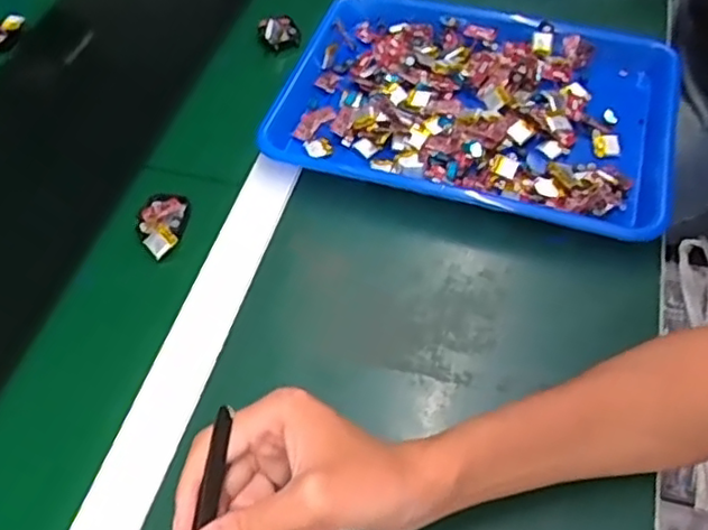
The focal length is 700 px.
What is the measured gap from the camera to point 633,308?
1.661 feet

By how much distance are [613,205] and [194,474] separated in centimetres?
37.1

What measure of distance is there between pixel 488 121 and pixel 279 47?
0.238 metres

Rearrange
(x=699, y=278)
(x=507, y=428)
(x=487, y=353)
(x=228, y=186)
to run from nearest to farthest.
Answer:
1. (x=507, y=428)
2. (x=487, y=353)
3. (x=228, y=186)
4. (x=699, y=278)

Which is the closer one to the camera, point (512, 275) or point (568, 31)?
point (512, 275)

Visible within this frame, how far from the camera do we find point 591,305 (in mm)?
515

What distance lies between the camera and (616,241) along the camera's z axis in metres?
0.530

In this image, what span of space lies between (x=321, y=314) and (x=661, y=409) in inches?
8.94

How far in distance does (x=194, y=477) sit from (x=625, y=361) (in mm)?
253

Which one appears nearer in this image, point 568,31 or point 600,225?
point 600,225

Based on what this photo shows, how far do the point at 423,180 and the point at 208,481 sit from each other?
29.5 centimetres

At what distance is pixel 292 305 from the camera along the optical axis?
1.649 feet

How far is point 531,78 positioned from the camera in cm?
63.3

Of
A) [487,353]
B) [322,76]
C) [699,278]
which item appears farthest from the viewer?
[699,278]

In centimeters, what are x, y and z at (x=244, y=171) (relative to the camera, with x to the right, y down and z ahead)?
(-9.2, -7.8, 59.1)

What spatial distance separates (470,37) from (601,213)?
241 millimetres

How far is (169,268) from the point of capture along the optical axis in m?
0.558

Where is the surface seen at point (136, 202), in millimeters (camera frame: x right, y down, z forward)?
(-179, -52, 578)

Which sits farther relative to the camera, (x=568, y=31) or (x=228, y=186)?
(x=568, y=31)

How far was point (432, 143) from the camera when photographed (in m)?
0.595

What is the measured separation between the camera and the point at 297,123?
0.617m

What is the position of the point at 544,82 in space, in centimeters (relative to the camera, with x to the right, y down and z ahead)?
(17.3, -16.6, 64.1)

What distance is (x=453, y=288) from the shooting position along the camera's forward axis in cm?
52.4
